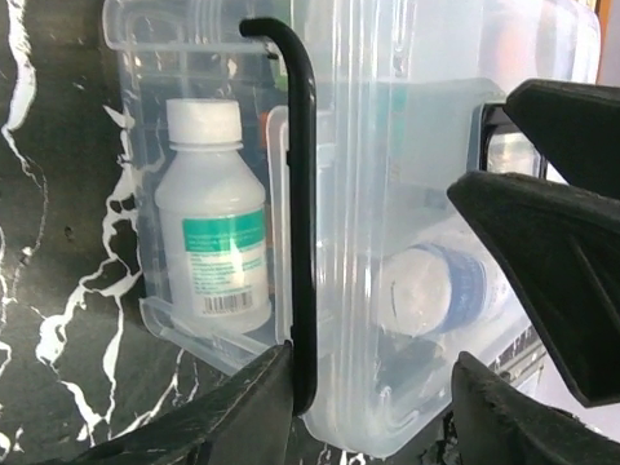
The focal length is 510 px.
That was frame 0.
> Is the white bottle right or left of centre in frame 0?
Left
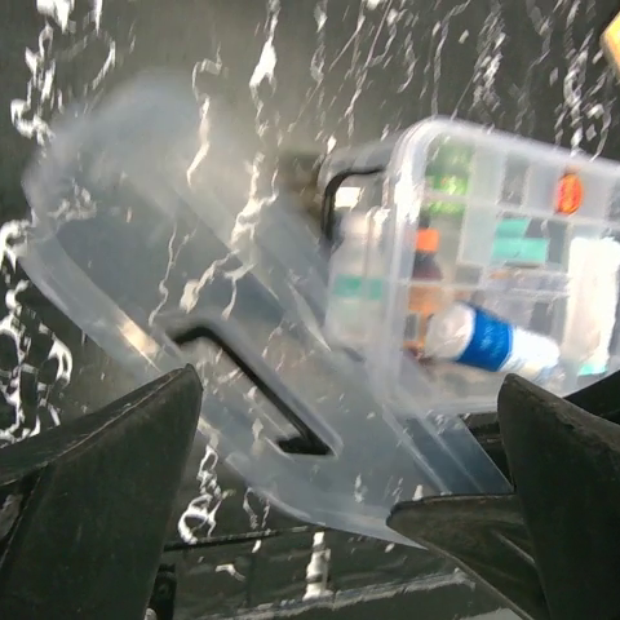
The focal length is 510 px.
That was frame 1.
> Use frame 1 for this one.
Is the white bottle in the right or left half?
Right
